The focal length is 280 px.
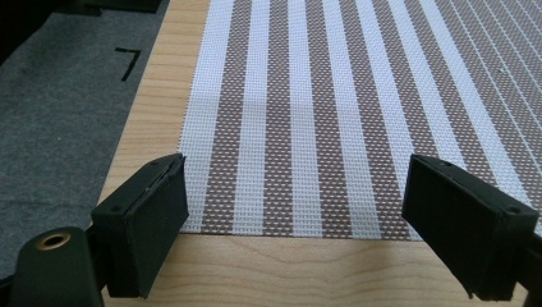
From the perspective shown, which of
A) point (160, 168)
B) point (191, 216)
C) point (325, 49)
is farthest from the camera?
point (325, 49)

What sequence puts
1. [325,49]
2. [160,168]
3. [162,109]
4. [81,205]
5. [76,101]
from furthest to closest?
[76,101] → [81,205] → [325,49] → [162,109] → [160,168]

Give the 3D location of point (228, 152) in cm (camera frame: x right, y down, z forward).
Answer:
(-1.9, 0.0, 12.0)

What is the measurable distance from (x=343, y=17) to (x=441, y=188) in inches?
5.36

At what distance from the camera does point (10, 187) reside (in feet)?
2.603

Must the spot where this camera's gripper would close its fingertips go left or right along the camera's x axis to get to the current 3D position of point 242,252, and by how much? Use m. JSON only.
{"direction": "left", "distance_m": 0.020}

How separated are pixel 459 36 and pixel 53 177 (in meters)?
1.009

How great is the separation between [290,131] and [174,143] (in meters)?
0.052

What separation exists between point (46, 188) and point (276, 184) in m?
0.948

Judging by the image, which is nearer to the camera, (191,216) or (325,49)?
(191,216)

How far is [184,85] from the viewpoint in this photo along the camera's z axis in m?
0.137

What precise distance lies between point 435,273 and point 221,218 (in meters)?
0.081

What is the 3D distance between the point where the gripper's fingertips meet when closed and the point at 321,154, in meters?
0.017

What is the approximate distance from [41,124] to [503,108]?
1162mm

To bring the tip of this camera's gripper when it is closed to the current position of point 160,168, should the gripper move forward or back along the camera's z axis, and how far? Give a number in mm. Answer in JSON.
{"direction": "back", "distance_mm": 33}

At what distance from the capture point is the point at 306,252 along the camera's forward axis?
10.1 cm

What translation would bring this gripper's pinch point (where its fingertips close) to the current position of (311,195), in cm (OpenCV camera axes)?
(0.7, 0.9, -0.1)

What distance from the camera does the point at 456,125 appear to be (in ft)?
0.444

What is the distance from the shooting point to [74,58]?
1.064 meters

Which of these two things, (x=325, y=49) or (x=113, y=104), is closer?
(x=325, y=49)

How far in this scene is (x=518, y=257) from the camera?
0.061m

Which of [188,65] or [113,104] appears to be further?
[113,104]

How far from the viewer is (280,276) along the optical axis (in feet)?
0.318

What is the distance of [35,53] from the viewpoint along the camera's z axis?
1064 millimetres

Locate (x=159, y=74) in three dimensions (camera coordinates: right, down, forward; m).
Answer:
(-0.057, -0.040, 0.140)

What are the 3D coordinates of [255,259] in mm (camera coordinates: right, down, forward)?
(-6, 38, 99)

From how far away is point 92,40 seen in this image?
111.7cm
